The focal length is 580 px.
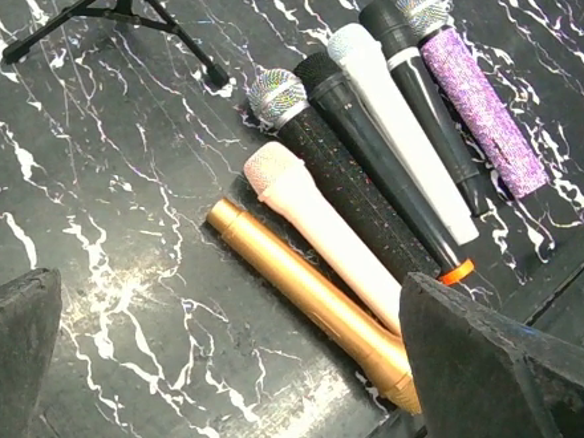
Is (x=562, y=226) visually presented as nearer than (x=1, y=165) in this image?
No

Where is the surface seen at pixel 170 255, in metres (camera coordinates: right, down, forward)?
(-0.101, 0.030, 0.467)

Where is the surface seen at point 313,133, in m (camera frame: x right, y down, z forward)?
(0.018, -0.075, 0.506)

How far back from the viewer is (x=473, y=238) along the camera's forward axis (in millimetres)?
546

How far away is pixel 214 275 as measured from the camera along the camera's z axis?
1.556 ft

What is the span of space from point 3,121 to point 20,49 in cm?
6.4

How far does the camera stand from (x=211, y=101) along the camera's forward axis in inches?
20.72

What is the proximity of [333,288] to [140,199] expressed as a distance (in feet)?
0.578

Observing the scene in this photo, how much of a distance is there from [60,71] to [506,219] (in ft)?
1.475

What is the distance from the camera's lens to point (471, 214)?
1.846 ft

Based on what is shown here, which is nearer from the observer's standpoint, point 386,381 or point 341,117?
point 386,381

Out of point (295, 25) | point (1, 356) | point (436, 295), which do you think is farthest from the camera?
point (295, 25)

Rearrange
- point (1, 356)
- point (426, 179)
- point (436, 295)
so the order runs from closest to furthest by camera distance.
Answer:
point (1, 356)
point (436, 295)
point (426, 179)

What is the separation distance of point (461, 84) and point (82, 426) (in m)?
0.467

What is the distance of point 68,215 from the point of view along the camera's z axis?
0.448 metres

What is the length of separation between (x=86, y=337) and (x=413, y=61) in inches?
15.62

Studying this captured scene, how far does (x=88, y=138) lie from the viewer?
474mm

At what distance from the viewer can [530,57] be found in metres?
0.684

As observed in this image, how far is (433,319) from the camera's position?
12.8 cm

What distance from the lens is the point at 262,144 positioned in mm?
530

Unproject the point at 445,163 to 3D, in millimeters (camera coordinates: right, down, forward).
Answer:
(145, -53, 563)

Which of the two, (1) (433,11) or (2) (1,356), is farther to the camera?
(1) (433,11)

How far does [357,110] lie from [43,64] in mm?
283
